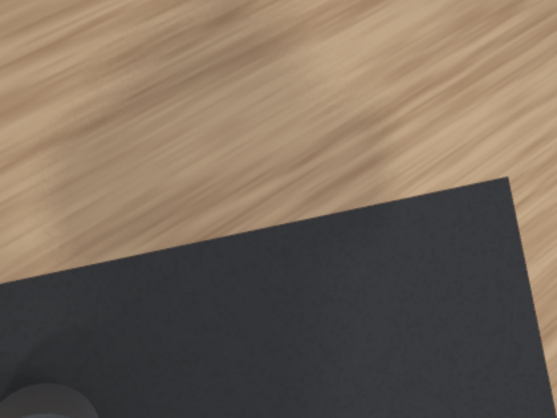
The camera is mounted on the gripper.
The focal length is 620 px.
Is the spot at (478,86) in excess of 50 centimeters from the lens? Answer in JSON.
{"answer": false}
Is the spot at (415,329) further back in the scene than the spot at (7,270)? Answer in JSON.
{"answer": true}
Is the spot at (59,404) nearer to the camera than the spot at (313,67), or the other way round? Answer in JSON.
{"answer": "spot at (59,404)"}
